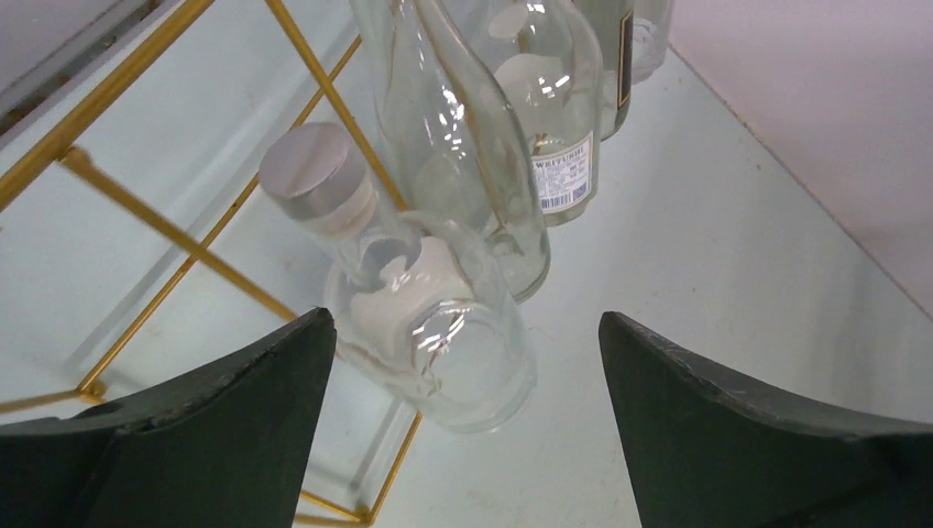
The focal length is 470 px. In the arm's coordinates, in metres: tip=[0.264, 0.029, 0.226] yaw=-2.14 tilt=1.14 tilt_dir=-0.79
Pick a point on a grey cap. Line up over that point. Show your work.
Grey cap: at (313, 165)
Where the gripper would land: (395, 334)
Gap right in the image ≈ -0.047 m
Gap up in the image ≈ 0.049 m
Image right, in the arm's axes = (cos(yaw), sin(yaw)) = (cos(-2.14), sin(-2.14)) = (-0.539, -0.842)
Image up, in the arm's axes = (-sin(yaw), cos(yaw)) = (0.842, -0.539)
Move = gap right * image right + gap up * image up = -0.047 * (-0.539, -0.842) + 0.049 * (0.842, -0.539) = (0.067, 0.013) m
Target = tip + move = (0.264, 0.029) + (0.067, 0.013) = (0.331, 0.042) m
Length of the move = sqrt(0.067^2 + 0.013^2) = 0.068 m
Lined up before moving (within 0.02 m)? 0.068 >= 0.02, so no
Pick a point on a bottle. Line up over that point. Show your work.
Bottle: at (454, 149)
Where the gripper would land: (395, 334)
Gap right in the image ≈ 0.031 m
Gap up in the image ≈ 0.098 m
Image right, in the arm's axes = (cos(yaw), sin(yaw)) = (cos(-2.14), sin(-2.14)) = (-0.539, -0.842)
Image up, in the arm's axes = (-sin(yaw), cos(yaw)) = (0.842, -0.539)
Move = gap right * image right + gap up * image up = 0.031 * (-0.539, -0.842) + 0.098 * (0.842, -0.539) = (0.066, -0.079) m
Target = tip + move = (0.264, 0.029) + (0.066, -0.079) = (0.330, -0.050) m
Length of the move = sqrt(0.066^2 + (-0.079)^2) = 0.103 m
Lined up before moving (within 0.02 m)? 0.103 >= 0.02, so no
